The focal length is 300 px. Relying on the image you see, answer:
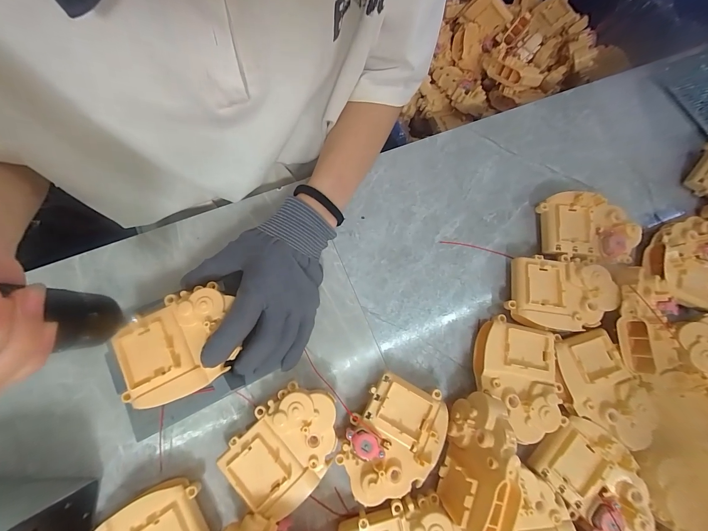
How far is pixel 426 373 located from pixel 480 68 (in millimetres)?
497

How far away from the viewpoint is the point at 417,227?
0.34 meters

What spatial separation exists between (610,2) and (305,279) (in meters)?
0.74

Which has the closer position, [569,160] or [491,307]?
[491,307]

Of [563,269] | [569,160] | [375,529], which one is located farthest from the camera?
[569,160]

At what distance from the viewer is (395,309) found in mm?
309

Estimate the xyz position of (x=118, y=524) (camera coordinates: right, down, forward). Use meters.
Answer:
(-0.174, 0.191, 0.225)

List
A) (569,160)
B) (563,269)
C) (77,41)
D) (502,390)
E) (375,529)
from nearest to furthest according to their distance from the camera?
(77,41) → (375,529) → (502,390) → (563,269) → (569,160)

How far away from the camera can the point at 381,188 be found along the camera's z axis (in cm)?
34.2

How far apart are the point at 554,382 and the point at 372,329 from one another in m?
0.17

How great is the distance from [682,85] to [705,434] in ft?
1.54

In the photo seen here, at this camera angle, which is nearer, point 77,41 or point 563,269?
point 77,41

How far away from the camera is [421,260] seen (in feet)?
1.06

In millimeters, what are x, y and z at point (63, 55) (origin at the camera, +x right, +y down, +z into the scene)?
(-162, -117, 170)

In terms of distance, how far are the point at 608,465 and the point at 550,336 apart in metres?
0.11

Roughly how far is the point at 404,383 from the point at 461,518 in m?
0.10

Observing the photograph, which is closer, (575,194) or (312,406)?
(312,406)

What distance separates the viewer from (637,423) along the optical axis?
266 mm

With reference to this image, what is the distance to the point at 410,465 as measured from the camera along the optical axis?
251 millimetres

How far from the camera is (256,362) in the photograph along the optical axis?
253mm

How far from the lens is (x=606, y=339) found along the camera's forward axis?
0.29 m

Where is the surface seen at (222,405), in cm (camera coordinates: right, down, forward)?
(-11.9, 12.7, 27.6)

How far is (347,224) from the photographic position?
1.081 feet
